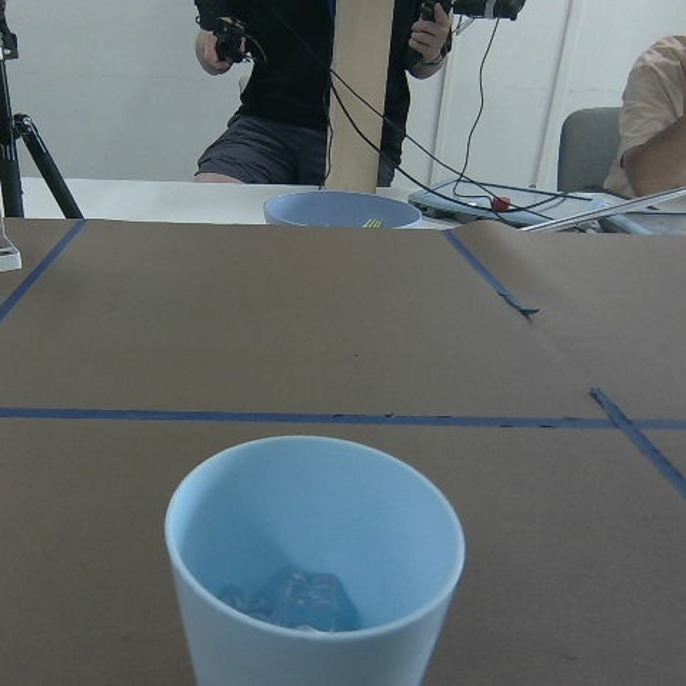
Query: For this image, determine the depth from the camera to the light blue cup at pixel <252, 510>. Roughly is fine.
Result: 0.21 m.
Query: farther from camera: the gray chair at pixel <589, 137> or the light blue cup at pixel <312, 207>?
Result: The gray chair.
